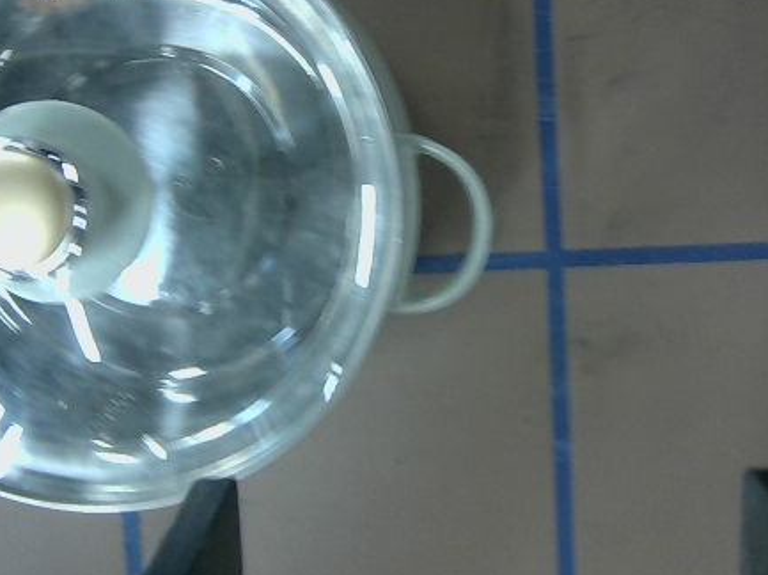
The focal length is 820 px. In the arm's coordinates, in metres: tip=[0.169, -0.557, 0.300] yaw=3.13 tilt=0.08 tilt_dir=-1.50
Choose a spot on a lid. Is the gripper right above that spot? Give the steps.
Lid: at (128, 203)
Where the gripper would land: (450, 280)
Gap right in the picture ≈ -0.130 m
Gap up in the picture ≈ 0.052 m
Picture right, in the arm's axes = (cos(yaw), sin(yaw)) = (cos(3.13), sin(3.13)) = (-1.000, 0.012)
Picture up, in the arm's axes = (-sin(yaw), cos(yaw)) = (-0.012, -1.000)
Move = gap right · picture right + gap up · picture up = -0.130 · (-1.000, 0.012) + 0.052 · (-0.012, -1.000) = (0.129, -0.054) m
Target = tip + move = (0.169, -0.557) + (0.129, -0.054) = (0.298, -0.611) m
Distance to move = √(0.129² + (-0.054)²) = 0.140 m
Lined up (within 0.02 m)? 0.140 ≥ 0.02, so no
